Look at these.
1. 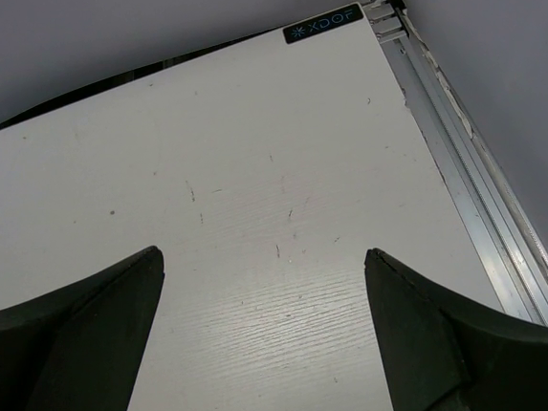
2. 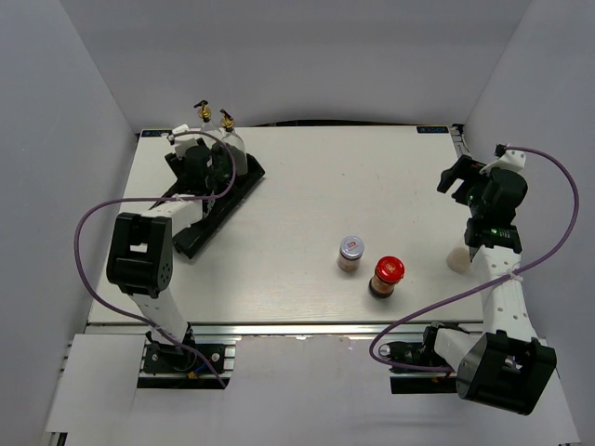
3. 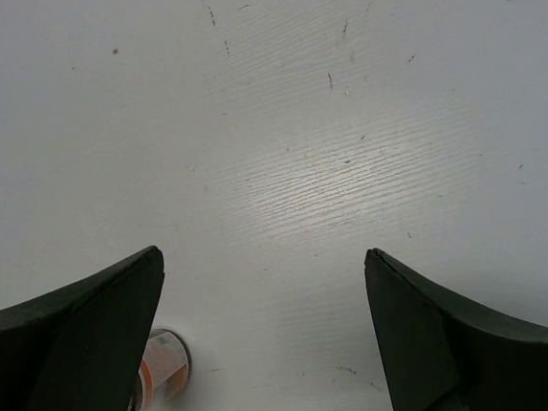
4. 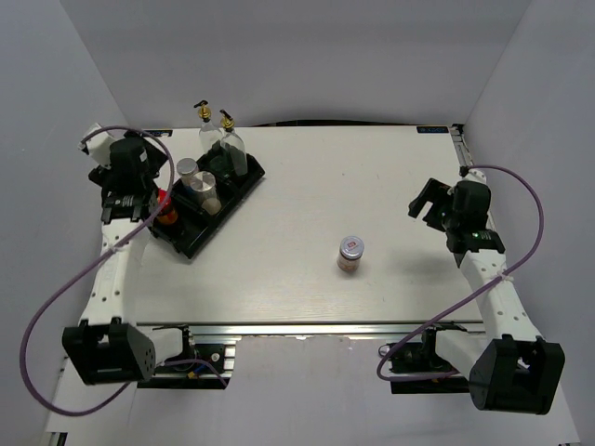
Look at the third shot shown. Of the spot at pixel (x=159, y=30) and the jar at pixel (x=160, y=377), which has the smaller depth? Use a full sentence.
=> Comparing the spot at pixel (x=159, y=30) with the jar at pixel (x=160, y=377), the nearer to the camera is the jar at pixel (x=160, y=377).
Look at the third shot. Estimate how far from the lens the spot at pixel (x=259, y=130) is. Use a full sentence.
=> The distance from the camera to the spot at pixel (x=259, y=130) is 13 inches.
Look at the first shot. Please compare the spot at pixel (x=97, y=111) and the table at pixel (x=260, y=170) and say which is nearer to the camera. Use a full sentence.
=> From the camera's viewpoint, the closer of the spot at pixel (x=97, y=111) and the table at pixel (x=260, y=170) is the table at pixel (x=260, y=170).
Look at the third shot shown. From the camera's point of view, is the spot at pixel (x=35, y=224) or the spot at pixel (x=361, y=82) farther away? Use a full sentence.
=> Between the spot at pixel (x=35, y=224) and the spot at pixel (x=361, y=82), the one that lies farther from the camera is the spot at pixel (x=35, y=224).
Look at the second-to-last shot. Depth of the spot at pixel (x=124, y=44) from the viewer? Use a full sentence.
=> The distance between the lens and the spot at pixel (x=124, y=44) is 15 inches.
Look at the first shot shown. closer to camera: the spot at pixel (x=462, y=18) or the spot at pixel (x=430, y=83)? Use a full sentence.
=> Comparing the spot at pixel (x=462, y=18) and the spot at pixel (x=430, y=83), the smaller distance from the camera belongs to the spot at pixel (x=462, y=18).
